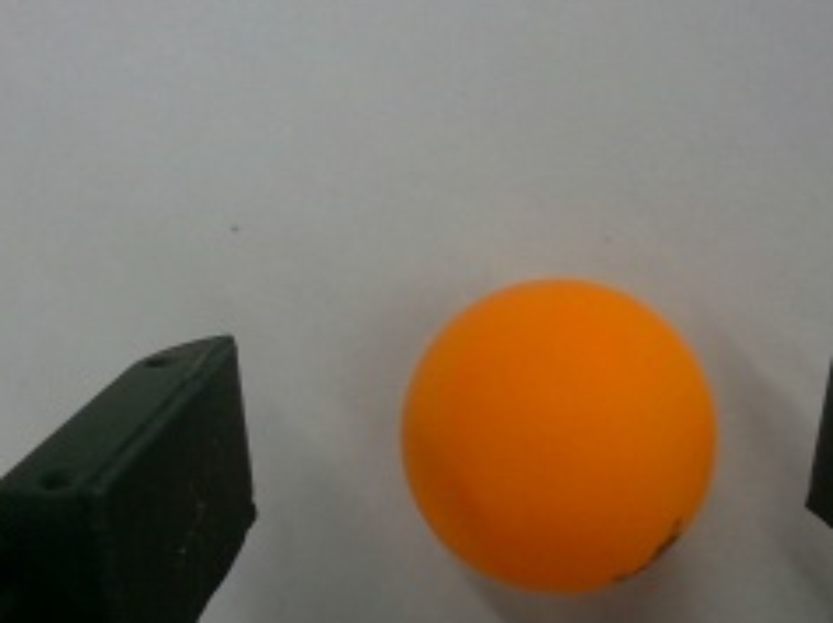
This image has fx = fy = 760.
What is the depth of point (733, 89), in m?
0.118
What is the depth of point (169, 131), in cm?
12.7
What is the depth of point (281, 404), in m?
0.122
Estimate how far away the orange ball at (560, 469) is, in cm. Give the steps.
Actual span ≈ 3.8 cm
Edge pixels: (560, 281), (560, 593)
Span in the image = 593 - 281 = 312 px
Depth = focal length × actual span / span in the image = 760 × 3.8 / 312 = 9.3 cm
